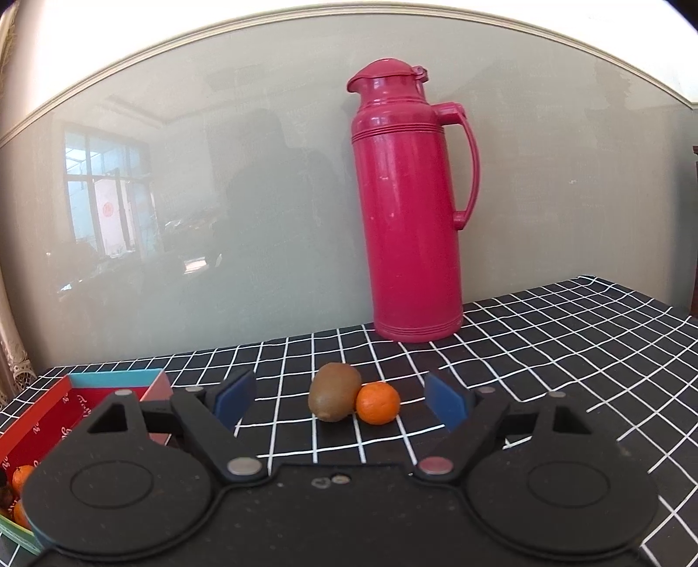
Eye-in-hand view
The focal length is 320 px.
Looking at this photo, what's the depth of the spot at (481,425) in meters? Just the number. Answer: 0.071
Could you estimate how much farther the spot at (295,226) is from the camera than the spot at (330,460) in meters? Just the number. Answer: 0.249
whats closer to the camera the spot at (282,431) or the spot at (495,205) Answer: spot at (282,431)
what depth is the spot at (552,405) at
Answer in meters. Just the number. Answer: 0.075
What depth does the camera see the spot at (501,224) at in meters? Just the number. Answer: 0.514
